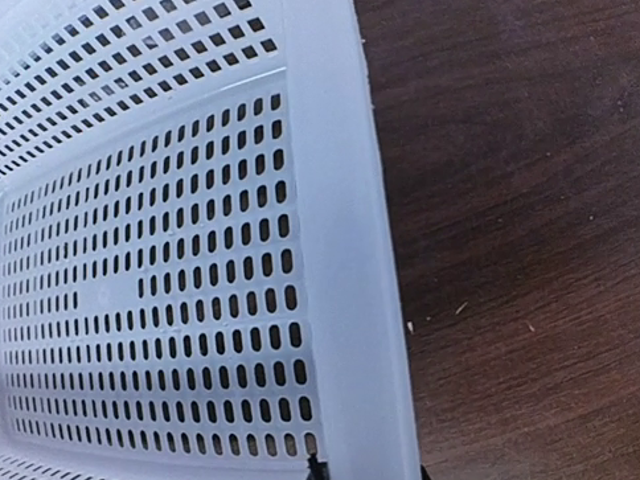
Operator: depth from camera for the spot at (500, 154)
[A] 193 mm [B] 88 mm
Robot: [A] 193 mm
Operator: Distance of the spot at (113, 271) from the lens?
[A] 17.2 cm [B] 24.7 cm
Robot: [B] 24.7 cm
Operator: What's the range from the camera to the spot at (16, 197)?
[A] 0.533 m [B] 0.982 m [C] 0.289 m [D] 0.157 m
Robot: [C] 0.289 m
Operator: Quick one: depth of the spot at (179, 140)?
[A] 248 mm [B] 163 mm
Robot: [A] 248 mm
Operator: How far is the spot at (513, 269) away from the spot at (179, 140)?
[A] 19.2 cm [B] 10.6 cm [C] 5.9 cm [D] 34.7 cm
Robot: [A] 19.2 cm
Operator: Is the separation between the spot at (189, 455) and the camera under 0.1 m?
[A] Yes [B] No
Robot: [B] No
